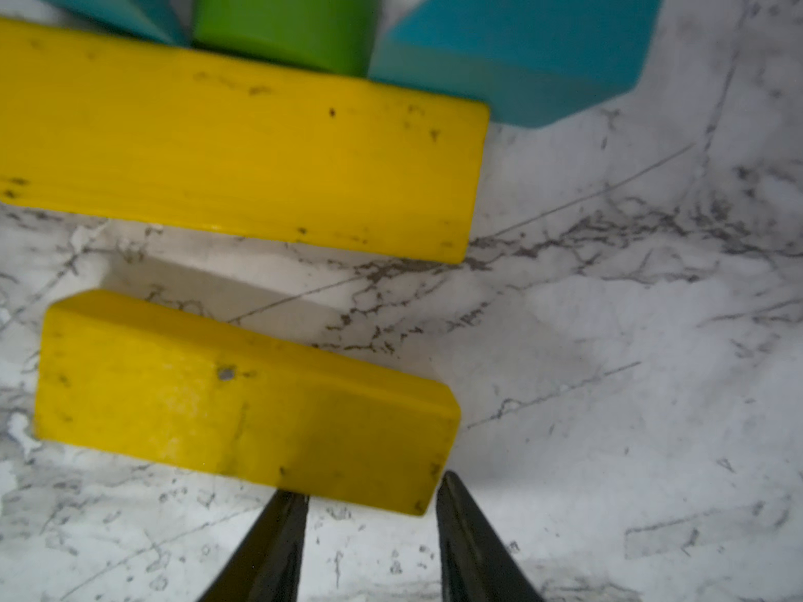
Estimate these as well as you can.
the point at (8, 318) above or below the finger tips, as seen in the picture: Above.
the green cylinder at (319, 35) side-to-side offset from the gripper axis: Left 0.4 in.
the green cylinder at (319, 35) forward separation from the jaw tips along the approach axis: 0.4 in.
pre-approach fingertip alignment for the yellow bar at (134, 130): Left 1.7 in, up 3.4 in.
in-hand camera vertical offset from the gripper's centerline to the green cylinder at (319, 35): Up 3.9 in.
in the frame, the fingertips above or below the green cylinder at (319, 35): Below.
